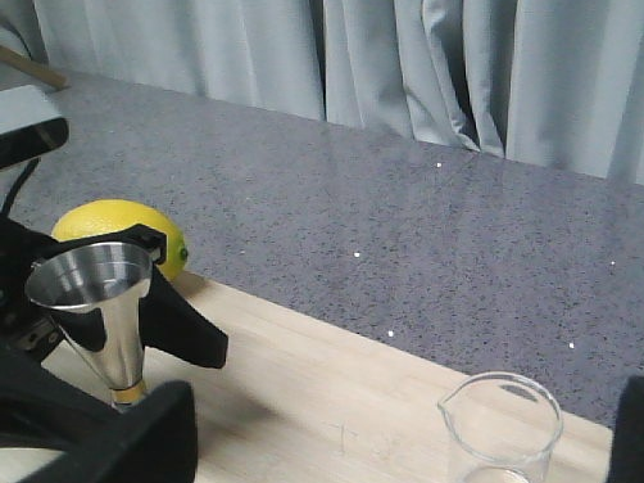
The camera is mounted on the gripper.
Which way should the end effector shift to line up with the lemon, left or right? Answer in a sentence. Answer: To grasp the lemon, the jaws have to slide left.
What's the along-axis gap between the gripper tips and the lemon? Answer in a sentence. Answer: The along-axis distance from the fingertips to the lemon works out to 0.290 m.
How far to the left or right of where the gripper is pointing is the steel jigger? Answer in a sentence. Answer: The left-right offset of the steel jigger with respect to the end effector is 0.136 m left.
